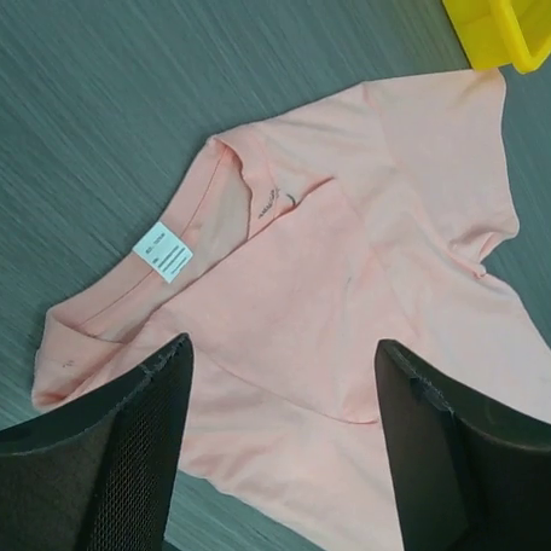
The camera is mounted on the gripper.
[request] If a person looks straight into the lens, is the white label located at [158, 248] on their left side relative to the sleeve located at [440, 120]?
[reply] no
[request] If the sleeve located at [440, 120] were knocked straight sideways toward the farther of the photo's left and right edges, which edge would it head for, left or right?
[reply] left
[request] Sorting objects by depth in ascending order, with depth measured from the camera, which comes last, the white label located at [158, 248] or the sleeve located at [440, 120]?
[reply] the sleeve
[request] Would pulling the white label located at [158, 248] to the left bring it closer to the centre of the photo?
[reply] no
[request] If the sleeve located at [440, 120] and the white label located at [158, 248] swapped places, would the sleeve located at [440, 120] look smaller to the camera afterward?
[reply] no
